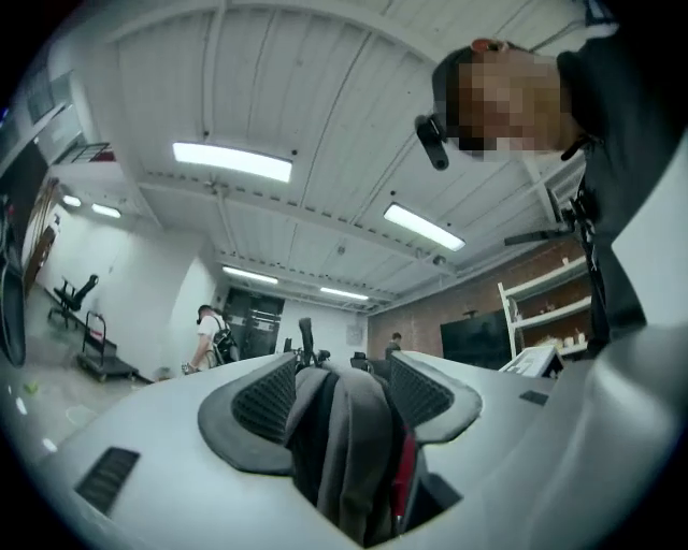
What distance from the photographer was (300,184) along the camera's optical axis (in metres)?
1.828

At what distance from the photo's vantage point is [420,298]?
3.934 metres

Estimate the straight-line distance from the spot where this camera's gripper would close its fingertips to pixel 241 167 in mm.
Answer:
1761

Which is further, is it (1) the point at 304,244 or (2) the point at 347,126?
(1) the point at 304,244

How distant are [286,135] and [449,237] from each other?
2217mm

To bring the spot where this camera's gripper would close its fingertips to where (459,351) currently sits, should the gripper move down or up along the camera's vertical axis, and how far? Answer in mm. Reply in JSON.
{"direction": "down", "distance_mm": 1249}

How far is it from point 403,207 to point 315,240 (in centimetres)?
169.4

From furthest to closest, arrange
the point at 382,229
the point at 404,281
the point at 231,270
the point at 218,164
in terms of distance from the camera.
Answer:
the point at 404,281 > the point at 231,270 > the point at 382,229 > the point at 218,164

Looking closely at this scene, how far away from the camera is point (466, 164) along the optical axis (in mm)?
1340

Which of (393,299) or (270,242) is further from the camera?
(393,299)

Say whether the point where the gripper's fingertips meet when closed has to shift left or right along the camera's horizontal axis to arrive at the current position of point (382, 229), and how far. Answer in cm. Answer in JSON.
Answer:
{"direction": "right", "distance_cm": 54.8}

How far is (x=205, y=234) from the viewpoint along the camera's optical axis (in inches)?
106.11

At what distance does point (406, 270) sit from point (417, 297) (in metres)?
0.981

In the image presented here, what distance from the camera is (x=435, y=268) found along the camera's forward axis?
290.1 centimetres

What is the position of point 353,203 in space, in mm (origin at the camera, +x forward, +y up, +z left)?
(2060, 951, -89)

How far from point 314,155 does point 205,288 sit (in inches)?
144.58

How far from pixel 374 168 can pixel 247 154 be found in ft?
4.139

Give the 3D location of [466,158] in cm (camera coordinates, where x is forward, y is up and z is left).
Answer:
(127.6, 123.9, -126.6)

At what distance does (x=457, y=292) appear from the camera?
306.5 cm

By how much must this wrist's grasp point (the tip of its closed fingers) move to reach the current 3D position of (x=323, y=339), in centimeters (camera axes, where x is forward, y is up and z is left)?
(440.4, -183.6, 68.5)

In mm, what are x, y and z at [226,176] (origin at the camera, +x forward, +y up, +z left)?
(1661, 1293, 1574)

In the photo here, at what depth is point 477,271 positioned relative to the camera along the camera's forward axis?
2.645 m

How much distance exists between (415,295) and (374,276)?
50.40 inches

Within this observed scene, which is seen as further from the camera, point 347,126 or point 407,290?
point 407,290

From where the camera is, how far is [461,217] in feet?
6.609

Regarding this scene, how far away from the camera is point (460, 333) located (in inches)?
93.24

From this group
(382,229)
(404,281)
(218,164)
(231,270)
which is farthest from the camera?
(404,281)
